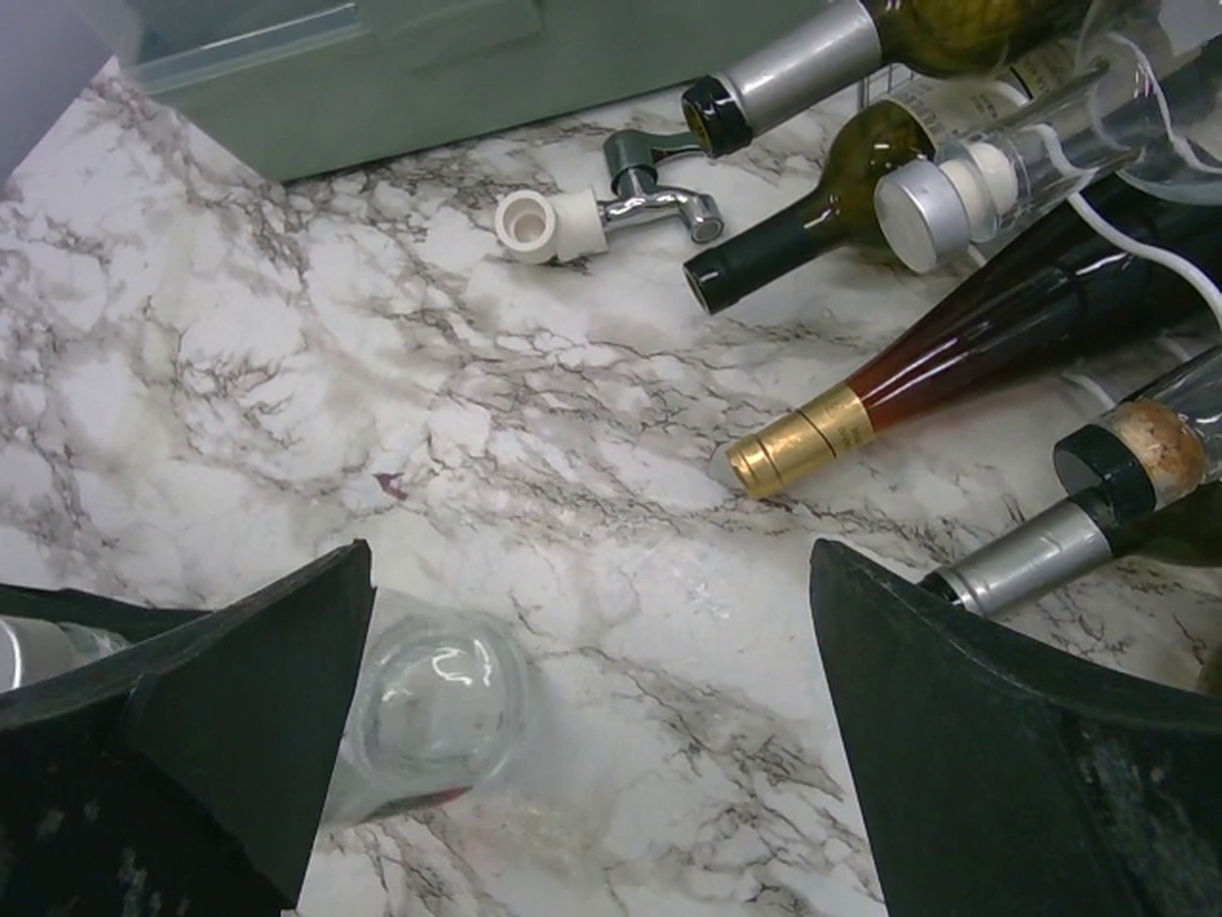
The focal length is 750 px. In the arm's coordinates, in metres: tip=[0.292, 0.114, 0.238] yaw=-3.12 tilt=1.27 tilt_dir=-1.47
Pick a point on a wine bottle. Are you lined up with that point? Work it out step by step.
Wine bottle: at (909, 123)
Spot straight below the gripper: (726, 682)
Error right in the picture: about 0.109 m
Error up in the picture: about 0.227 m
Picture right, in the arm's axes = (cos(yaw), sin(yaw)) = (cos(-3.12), sin(-3.12)) = (-1.000, -0.022)
Picture up, in the arm's axes = (-sin(yaw), cos(yaw)) = (0.022, -1.000)
Move = error right * picture right + error up * picture up = 0.109 * (-1.000, -0.022) + 0.227 * (0.022, -1.000) = (-0.104, -0.229) m
Goal = tip + move = (0.292, 0.114) + (-0.104, -0.229) = (0.188, -0.115) m
Length of the move = sqrt((-0.104)^2 + (-0.229)^2) = 0.252 m
Lined up (within 0.02 m)? 0.252 >= 0.02, so no
